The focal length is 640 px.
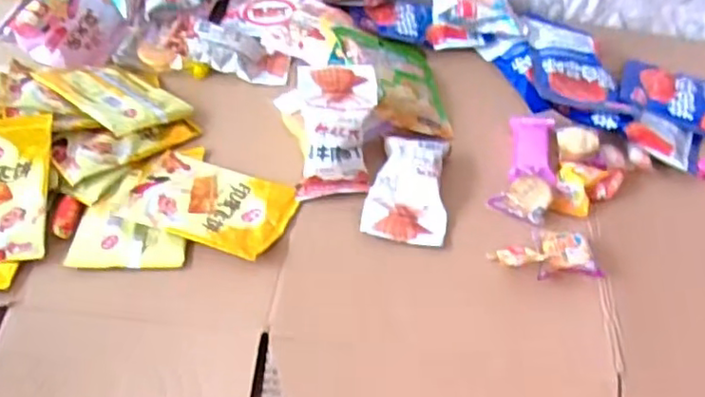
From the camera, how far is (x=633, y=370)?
0.504 meters

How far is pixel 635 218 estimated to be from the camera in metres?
0.611

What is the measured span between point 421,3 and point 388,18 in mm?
64

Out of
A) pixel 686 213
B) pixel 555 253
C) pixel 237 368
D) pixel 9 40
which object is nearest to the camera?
pixel 237 368

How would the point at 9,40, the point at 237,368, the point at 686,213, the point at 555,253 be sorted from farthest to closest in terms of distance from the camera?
the point at 9,40 > the point at 686,213 > the point at 555,253 > the point at 237,368

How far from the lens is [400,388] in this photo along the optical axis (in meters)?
0.510

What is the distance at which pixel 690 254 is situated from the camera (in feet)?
1.965

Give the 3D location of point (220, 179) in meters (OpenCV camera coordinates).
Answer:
(-0.131, -0.019, 0.631)

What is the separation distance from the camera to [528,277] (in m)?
0.562

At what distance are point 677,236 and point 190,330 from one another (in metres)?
0.460

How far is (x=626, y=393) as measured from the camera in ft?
1.622

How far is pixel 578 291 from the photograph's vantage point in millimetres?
551

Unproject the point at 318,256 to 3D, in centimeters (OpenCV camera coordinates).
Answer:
(-3.0, 5.2, 56.7)

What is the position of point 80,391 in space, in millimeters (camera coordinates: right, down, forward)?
(-214, 152, 500)

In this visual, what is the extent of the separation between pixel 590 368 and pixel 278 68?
0.476 m

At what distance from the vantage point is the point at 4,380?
19.72 inches

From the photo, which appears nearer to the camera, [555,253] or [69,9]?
[555,253]

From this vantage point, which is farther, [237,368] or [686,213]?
[686,213]

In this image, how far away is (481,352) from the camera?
0.527 metres

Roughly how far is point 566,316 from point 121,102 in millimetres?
483

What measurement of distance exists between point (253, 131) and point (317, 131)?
119 millimetres

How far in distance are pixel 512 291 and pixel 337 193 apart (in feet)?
0.617

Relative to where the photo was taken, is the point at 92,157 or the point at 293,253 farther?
the point at 92,157
